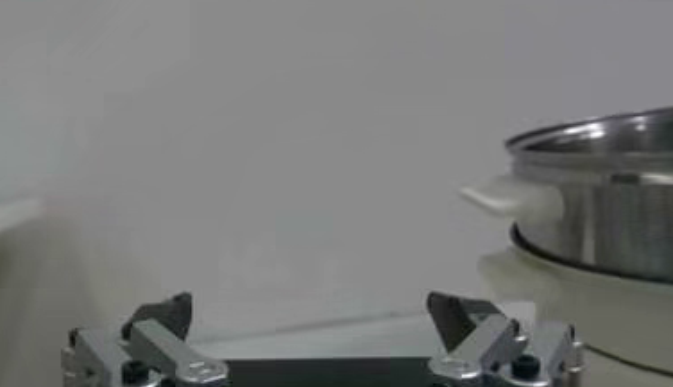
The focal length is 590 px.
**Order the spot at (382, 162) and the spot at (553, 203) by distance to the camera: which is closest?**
the spot at (553, 203)

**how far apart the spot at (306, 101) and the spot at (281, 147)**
approximately 6.3 cm

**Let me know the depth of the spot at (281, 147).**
approximately 70.4 cm

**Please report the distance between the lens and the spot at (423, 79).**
approximately 70.0 cm

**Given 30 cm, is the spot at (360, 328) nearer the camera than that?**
no

